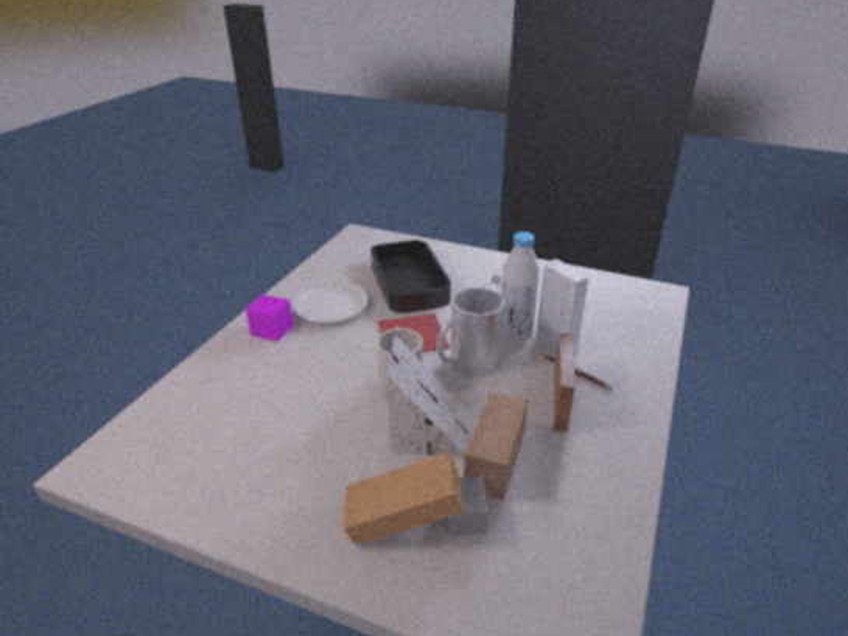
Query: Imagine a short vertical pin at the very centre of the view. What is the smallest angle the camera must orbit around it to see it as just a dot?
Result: Around 56 deg
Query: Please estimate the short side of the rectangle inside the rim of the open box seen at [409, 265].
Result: Around 10 centimeters
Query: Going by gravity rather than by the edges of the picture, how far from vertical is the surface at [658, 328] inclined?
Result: Around 90 deg
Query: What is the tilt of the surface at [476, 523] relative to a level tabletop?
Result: Around 90 deg
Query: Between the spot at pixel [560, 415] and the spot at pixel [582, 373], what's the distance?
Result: Around 13 centimeters
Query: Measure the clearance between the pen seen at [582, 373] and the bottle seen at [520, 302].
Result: Around 5 centimeters
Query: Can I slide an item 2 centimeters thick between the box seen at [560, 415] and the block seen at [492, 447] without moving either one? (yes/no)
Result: Yes
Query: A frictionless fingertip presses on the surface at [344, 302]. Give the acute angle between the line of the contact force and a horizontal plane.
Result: Around 89 deg
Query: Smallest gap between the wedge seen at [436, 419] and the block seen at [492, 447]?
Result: Around 1 centimeter
